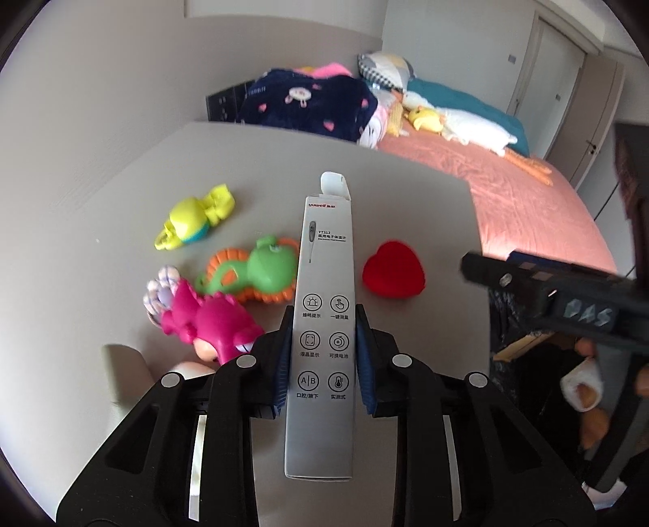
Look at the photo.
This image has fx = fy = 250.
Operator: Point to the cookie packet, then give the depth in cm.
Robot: Cookie packet not found
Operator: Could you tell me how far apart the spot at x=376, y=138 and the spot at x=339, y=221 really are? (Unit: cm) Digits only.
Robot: 69.8
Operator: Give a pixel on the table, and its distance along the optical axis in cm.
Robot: x=397, y=194, 26.1 cm
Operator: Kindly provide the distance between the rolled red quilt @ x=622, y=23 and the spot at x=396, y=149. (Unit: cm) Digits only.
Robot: No rolled red quilt visible
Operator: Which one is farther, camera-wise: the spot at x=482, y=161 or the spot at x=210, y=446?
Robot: spot at x=482, y=161
